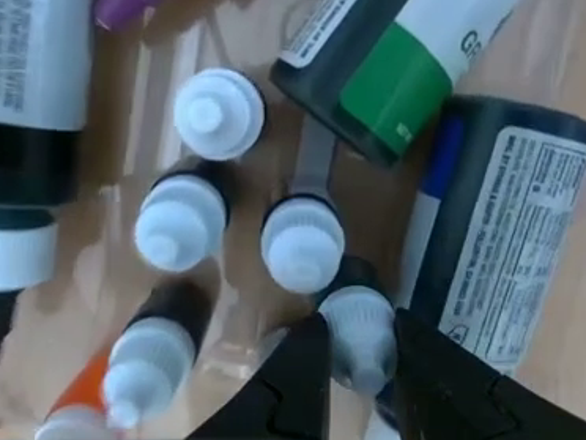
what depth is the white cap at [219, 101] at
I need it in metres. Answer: I'd say 0.097 metres.
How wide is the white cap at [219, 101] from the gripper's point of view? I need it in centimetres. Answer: Looks like 1.7 centimetres.
